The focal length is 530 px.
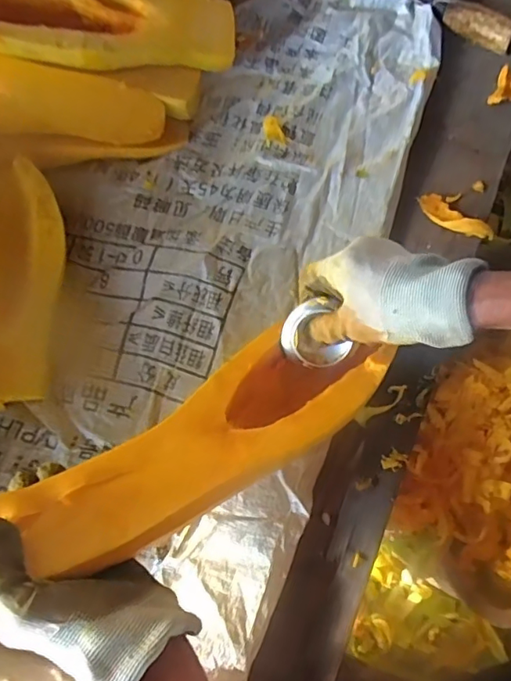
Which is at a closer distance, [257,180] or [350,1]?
[257,180]

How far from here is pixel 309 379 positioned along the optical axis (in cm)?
43.3

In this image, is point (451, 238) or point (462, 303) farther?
point (451, 238)

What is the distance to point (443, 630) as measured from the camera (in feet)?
2.224

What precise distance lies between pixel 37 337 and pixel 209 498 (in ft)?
0.732

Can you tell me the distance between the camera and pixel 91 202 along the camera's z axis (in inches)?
20.94

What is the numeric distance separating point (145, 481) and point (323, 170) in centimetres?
34.3

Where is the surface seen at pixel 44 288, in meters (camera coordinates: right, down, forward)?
(-0.180, -0.043, 0.483)

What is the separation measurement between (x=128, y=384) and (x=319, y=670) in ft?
0.923

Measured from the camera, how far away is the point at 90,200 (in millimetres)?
532

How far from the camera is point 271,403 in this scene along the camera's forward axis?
43.3 cm

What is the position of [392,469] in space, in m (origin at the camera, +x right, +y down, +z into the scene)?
(0.117, 0.111, 0.435)

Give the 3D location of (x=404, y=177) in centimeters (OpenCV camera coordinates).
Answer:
(14.6, -15.6, 51.0)

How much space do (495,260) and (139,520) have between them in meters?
0.451

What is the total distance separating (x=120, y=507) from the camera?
338mm

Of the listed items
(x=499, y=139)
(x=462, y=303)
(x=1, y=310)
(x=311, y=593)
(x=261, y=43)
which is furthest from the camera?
(x=261, y=43)

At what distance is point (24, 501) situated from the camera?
1.091ft

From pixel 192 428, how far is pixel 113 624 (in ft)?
0.424

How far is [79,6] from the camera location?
51.3 centimetres

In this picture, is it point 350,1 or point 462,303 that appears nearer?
point 462,303

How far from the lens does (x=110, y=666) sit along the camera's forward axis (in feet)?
0.920

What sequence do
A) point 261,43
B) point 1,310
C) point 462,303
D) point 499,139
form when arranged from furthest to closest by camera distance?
point 261,43 > point 499,139 > point 1,310 > point 462,303

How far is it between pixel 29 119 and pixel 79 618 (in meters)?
0.419
